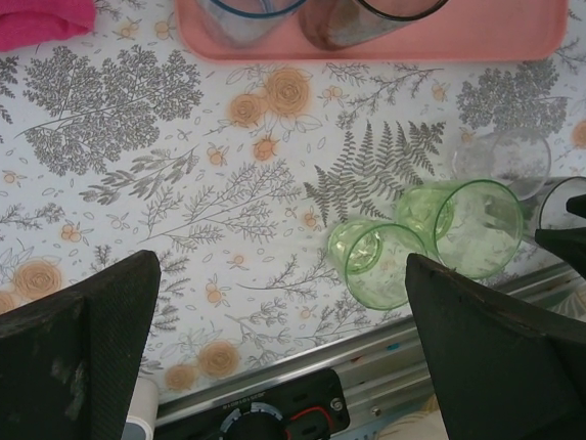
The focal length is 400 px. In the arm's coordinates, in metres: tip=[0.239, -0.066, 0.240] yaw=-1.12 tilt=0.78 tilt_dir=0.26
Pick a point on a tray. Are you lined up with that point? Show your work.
Tray: pixel (507, 9)
Spot straight below the gripper: (238, 202)
Offset right in the picture ≈ 0.270 m
Offset up in the picture ≈ 0.187 m
Picture right, in the arm's axes = (cos(yaw), sin(yaw)) = (cos(-1.12), sin(-1.12)) = (0.436, -0.900)
Picture up, in the arm's axes = (-sin(yaw), cos(yaw)) = (0.900, 0.436)
Move = offset right × picture right + offset up × picture up = 0.270 × (0.436, -0.900) + 0.187 × (0.900, 0.436) = (0.286, -0.161) m
Goal = tip + move = (0.239, -0.066) + (0.286, -0.161) = (0.525, -0.227) m
Distance to move = √(0.286² + (-0.161)²) = 0.328 m
Lined up (within 0.02 m)? 0.328 ≥ 0.02, so no
